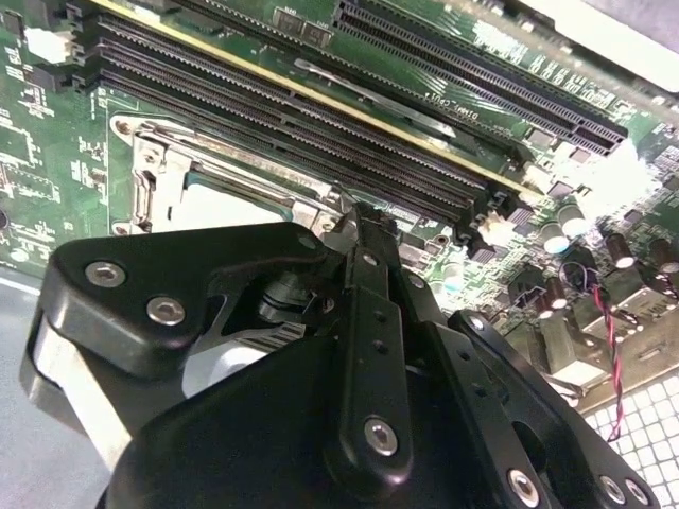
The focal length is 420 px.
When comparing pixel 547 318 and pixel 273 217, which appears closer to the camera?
pixel 273 217

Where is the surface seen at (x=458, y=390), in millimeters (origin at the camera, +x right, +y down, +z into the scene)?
(23, 26, 79)

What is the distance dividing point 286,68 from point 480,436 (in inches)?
4.30

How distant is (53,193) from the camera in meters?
0.18

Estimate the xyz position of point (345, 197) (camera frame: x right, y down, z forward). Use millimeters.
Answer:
(3, -21, 160)

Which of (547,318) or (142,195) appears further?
(547,318)

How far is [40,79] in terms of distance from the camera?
12.3cm

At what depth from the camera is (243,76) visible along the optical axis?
13.0 centimetres

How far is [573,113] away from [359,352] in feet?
0.30

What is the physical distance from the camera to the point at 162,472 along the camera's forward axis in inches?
2.03

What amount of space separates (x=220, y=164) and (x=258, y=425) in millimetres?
111

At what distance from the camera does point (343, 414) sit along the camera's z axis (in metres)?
0.06

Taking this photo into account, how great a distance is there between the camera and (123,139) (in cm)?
15.3

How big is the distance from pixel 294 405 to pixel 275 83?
0.10 m

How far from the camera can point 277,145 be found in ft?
0.48

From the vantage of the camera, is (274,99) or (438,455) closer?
(438,455)

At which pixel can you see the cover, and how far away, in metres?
[180, 164], 0.152 metres

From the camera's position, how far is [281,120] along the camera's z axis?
0.455 ft
